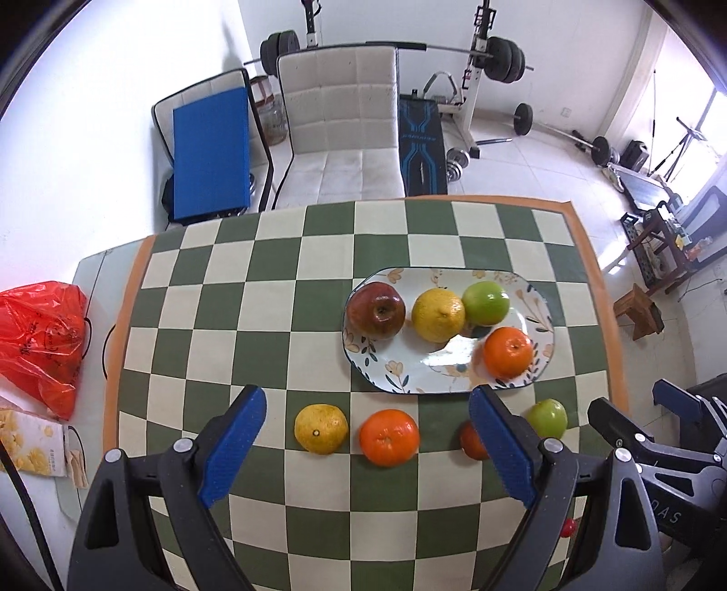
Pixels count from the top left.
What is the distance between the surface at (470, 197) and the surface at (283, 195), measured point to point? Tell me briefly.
approx 63.5 centimetres
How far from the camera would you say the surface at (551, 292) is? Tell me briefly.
Roughly 36.0 centimetres.
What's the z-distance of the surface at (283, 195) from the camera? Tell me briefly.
Approximately 84.0 centimetres.
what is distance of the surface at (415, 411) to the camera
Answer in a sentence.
I'd estimate 31.0 centimetres.
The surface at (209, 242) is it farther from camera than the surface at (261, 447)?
yes
